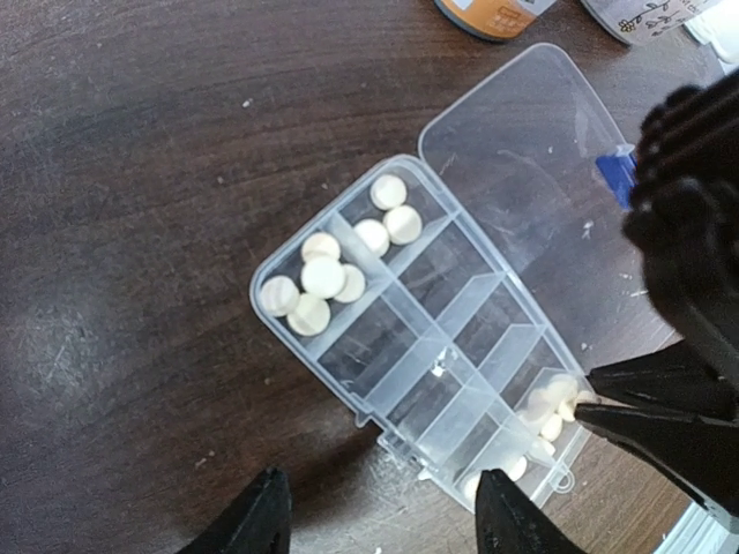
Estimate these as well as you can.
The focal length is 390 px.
Horizontal side of the pill box at <447, 343> where the fingertips appear: left
Centring the bottle at <491, 20> horizontally in the photo means moving it to the left.
Vertical direction of the bottle at <491, 20> from the pill box at <447, 343> in the frame: up
